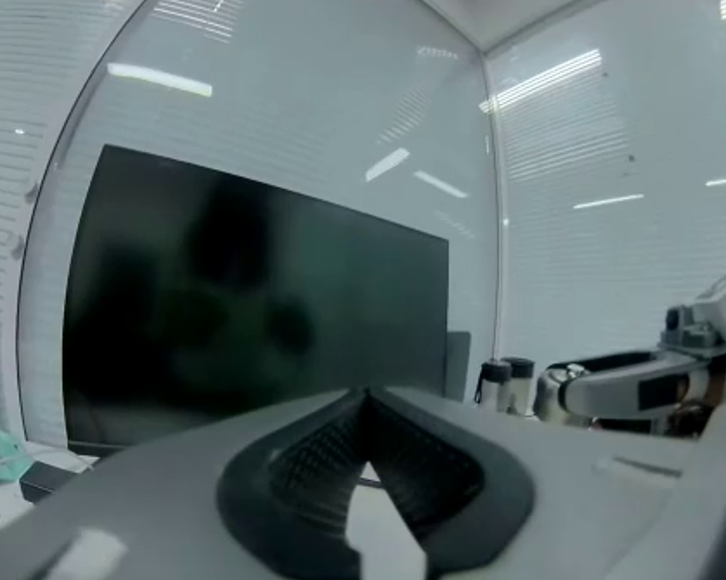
the surface at column 187, row 149 z-depth:
14.6 in
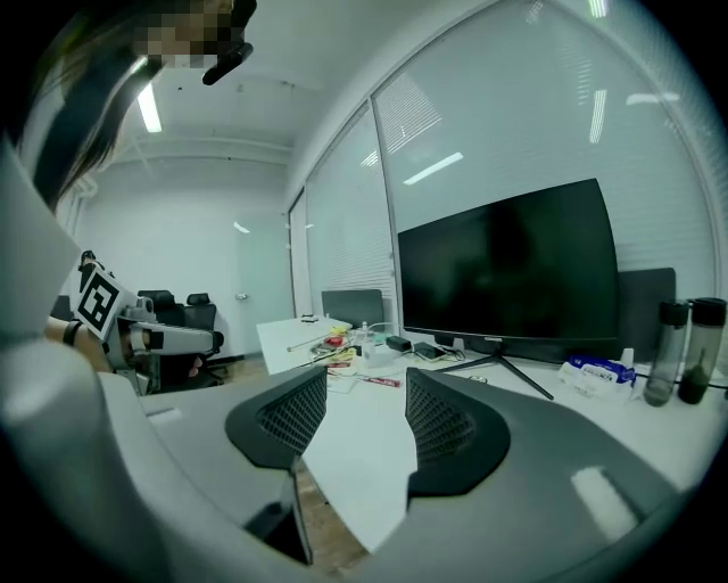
the surface at column 423, row 188 z-depth:
26.4 in
